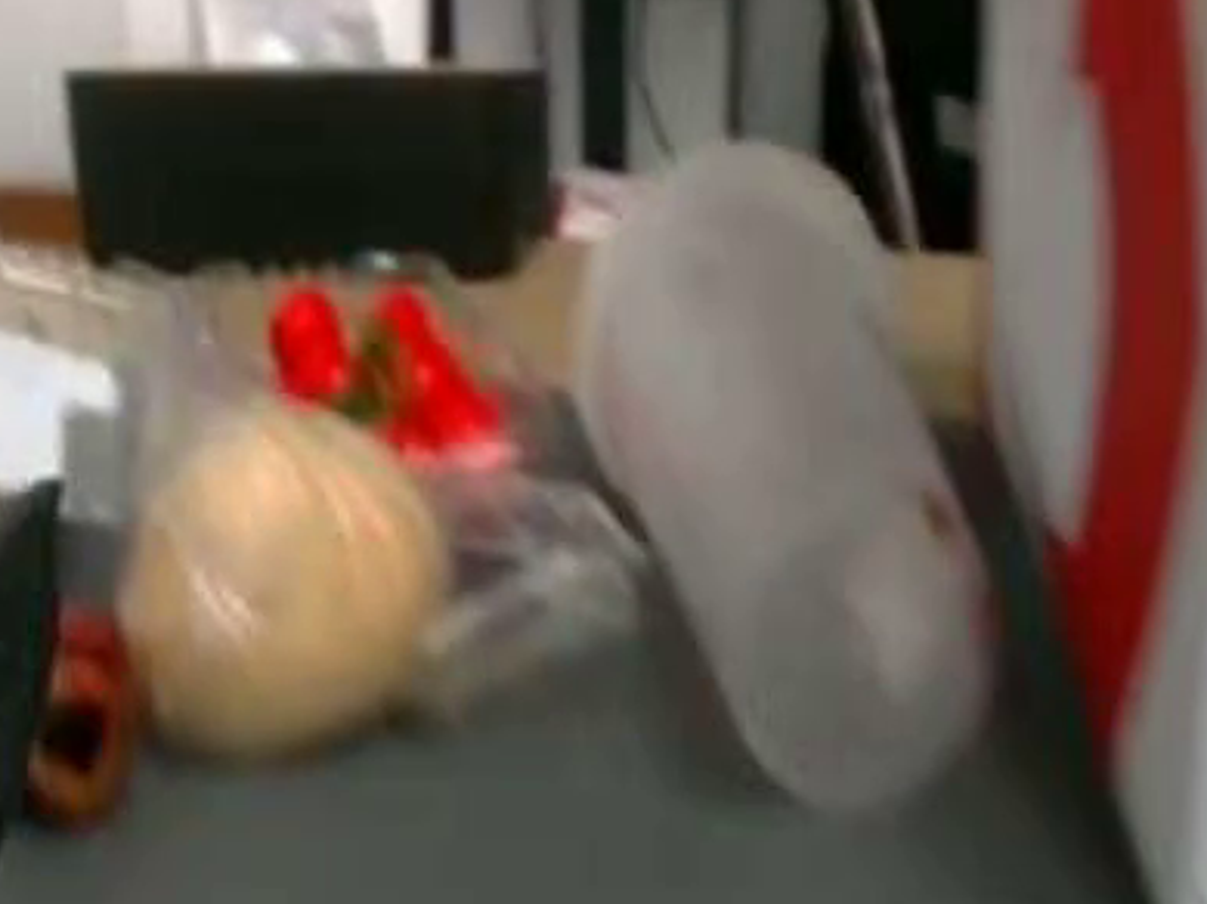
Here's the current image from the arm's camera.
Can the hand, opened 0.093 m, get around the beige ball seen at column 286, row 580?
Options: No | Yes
Yes
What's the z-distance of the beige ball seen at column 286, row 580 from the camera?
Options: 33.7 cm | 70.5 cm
33.7 cm
